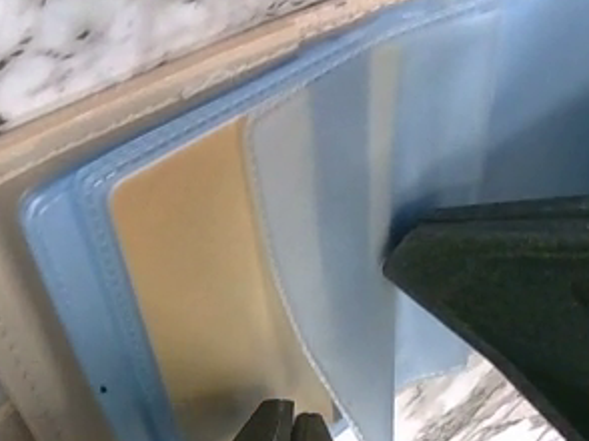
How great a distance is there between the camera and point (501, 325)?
0.482 ft

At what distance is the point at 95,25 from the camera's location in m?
0.10

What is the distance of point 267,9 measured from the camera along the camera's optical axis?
117 mm

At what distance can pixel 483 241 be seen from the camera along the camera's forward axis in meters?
0.14

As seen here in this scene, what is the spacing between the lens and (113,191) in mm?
108

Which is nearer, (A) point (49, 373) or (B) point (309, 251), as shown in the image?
(A) point (49, 373)

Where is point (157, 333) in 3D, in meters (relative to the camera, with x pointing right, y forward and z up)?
(-0.022, 0.125, -0.018)

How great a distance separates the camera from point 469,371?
0.712ft

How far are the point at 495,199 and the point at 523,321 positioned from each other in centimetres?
2.9

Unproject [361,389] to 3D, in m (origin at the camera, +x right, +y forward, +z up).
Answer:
(0.015, 0.176, -0.039)

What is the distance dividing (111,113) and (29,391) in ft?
0.15

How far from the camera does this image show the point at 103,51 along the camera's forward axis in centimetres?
10.5

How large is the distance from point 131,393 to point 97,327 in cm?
1.7

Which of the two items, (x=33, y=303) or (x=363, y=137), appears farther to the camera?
(x=363, y=137)

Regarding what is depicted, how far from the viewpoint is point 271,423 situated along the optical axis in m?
0.13

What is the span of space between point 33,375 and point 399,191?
0.236ft

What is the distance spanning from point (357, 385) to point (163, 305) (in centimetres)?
6.6

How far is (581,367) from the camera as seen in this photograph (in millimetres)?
141

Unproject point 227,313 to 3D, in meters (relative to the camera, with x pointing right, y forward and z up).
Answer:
(-0.011, 0.133, -0.016)

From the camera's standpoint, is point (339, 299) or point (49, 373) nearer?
point (49, 373)

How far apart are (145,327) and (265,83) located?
0.136 ft
